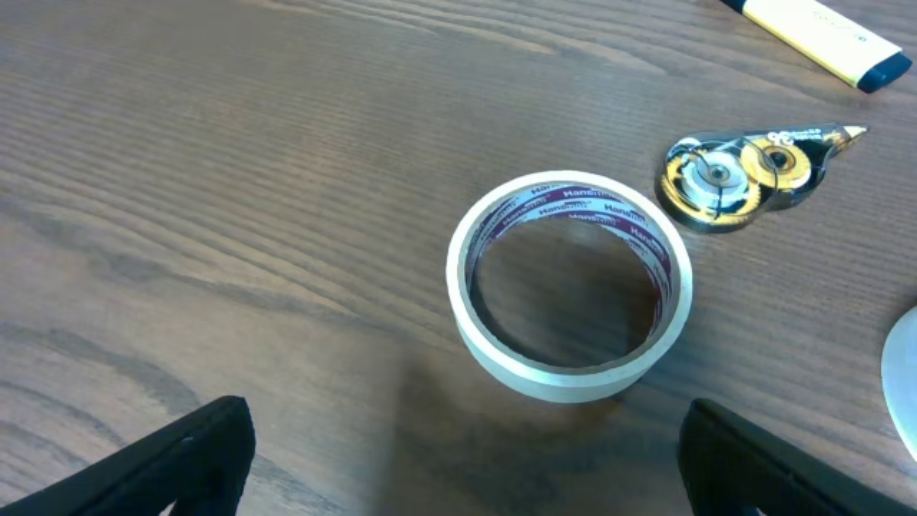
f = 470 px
**Question:** Compared with the white tape roll at pixel (569,287), which side edge of the frame is the yellow highlighter at pixel (817,29) closer to, right or left?
**Answer:** right

**Question:** In top-left-origin pixel coordinates, is the y of the correction-tape dispenser at pixel (745,169) minus the y of the yellow highlighter at pixel (817,29) negative or positive?
**Answer:** positive

**Question:** Moving a pointer leftward across the image, is the yellow highlighter at pixel (817,29) reached after the white tape roll at pixel (569,287)?
**Answer:** no

**Question:** In the camera's view, which direction should the gripper travel to reach the correction-tape dispenser at pixel (745,169), right or left?
**Answer:** right

**Question:** For someone being photographed and looking back at this camera, is the correction-tape dispenser at pixel (745,169) on their left or right?
**Answer:** left

